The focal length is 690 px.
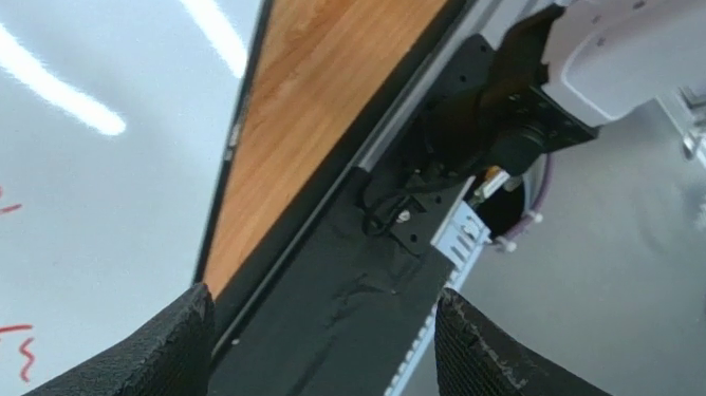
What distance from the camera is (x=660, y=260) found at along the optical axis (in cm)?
70.5

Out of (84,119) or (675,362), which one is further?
(675,362)

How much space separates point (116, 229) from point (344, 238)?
0.725 ft

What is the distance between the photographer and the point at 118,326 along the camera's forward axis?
1.049 feet

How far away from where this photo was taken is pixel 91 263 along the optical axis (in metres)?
0.297

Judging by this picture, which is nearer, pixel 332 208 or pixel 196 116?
pixel 196 116

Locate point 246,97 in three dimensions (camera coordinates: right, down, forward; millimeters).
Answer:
(-47, -44, 300)

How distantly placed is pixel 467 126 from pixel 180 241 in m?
0.252

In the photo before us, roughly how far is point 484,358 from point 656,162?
693mm

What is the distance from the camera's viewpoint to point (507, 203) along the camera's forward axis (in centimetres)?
58.5

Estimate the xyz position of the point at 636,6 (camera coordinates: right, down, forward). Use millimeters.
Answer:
(149, -101, 369)

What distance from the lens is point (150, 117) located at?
0.919 ft

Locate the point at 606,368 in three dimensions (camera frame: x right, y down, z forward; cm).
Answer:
(23.2, 15.7, 63.6)

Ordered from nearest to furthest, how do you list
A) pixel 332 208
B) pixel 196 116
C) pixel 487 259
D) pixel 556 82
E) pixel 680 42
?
pixel 196 116
pixel 680 42
pixel 556 82
pixel 332 208
pixel 487 259

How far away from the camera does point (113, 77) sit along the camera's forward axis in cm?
26.4

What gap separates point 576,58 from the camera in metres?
0.397

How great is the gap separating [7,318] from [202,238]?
91mm

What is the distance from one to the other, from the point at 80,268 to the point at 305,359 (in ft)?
0.669

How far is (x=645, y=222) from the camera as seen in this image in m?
0.700

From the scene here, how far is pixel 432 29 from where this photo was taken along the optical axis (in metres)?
0.581

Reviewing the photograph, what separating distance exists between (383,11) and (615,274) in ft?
1.105

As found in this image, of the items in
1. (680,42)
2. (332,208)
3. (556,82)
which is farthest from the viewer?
(332,208)

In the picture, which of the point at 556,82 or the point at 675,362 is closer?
the point at 556,82
